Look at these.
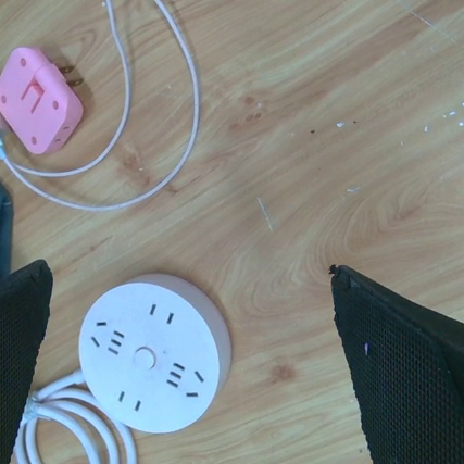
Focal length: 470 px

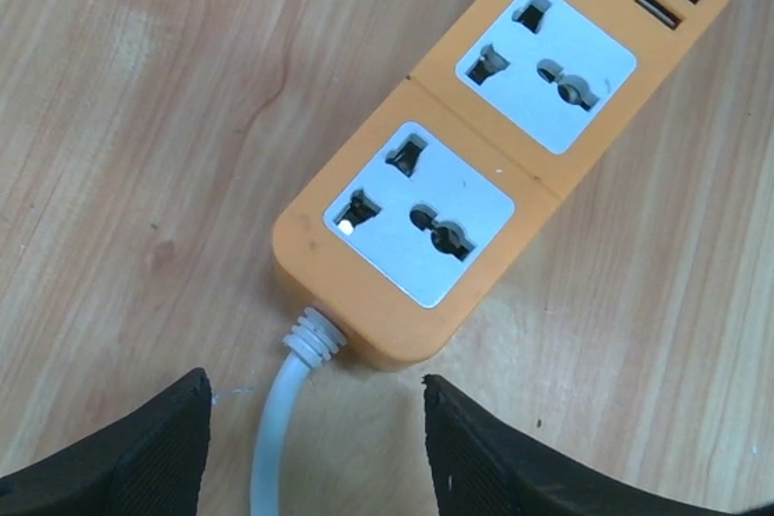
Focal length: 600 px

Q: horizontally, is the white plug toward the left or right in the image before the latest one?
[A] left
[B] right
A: A
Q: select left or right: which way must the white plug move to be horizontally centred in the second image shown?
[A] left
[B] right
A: A
